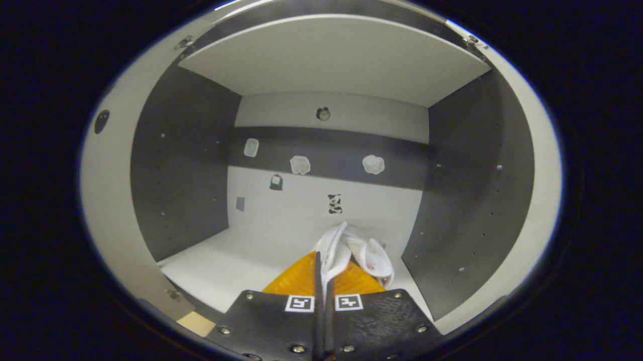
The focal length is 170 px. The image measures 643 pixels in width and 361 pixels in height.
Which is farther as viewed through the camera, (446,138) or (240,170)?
(240,170)

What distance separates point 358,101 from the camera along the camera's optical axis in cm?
33.0

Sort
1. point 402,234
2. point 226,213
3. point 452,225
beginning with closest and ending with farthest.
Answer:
point 452,225 → point 402,234 → point 226,213

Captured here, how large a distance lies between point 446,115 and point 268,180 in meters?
0.434

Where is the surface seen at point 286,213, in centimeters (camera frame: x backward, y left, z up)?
(-38.3, 9.0, -8.3)

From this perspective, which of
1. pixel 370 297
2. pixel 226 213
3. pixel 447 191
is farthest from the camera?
pixel 226 213

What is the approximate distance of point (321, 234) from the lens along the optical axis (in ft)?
1.232

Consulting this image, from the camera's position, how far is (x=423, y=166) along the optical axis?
32.1cm

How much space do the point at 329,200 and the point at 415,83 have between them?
34.9 centimetres

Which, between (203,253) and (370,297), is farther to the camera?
(203,253)

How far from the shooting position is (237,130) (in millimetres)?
367

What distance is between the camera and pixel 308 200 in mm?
372

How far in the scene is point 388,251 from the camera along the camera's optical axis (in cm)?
35.7

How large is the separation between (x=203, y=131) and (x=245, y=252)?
33.3 centimetres

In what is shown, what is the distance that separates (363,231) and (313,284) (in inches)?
11.82

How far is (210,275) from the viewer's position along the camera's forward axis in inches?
7.85

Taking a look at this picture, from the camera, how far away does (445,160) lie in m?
0.235

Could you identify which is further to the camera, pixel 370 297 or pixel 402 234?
pixel 402 234

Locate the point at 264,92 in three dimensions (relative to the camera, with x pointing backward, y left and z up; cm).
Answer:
(-34.5, 15.6, 28.1)

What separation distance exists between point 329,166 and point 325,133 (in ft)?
0.288

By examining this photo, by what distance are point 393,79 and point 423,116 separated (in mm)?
141

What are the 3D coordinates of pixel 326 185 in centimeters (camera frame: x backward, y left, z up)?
(-36.2, -1.0, -0.2)

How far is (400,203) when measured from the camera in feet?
1.118
